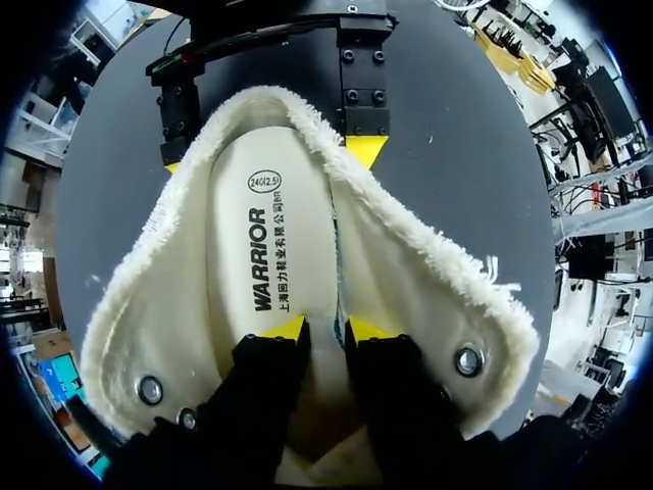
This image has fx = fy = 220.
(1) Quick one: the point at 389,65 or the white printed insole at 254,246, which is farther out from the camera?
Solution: the point at 389,65
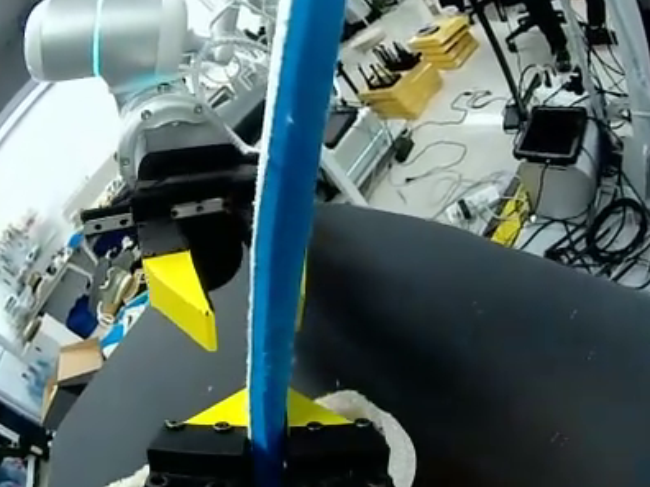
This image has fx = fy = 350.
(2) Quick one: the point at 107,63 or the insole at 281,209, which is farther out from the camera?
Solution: the point at 107,63
